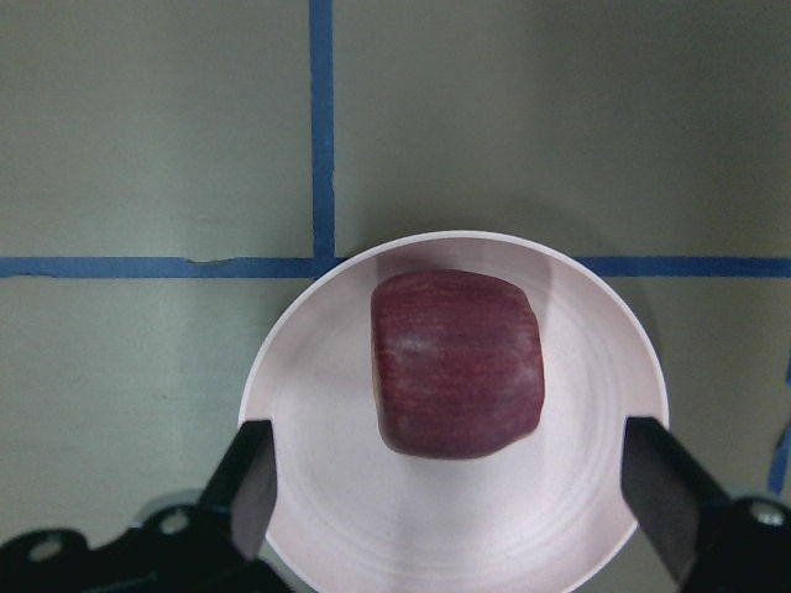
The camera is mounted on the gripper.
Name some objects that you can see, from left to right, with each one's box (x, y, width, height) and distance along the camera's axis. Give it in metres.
pink plate: [240, 231, 429, 362], 0.289 m
red apple: [371, 269, 173, 189], 0.203 m

